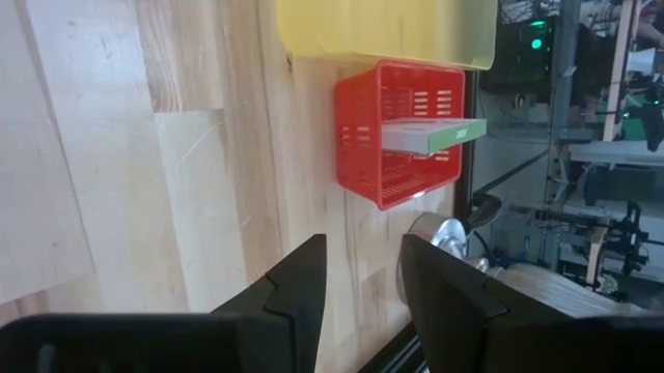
1. If the image gets a direction arrow showing which way the gripper must move to reach the green-striped packet near x=436, y=136, does it point left or right?
right
2. If the gripper was sweeping rightward in the camera view to line up with the green-striped packet near x=436, y=136 and stopped now, which describes its error, overshot or stopped short?
stopped short
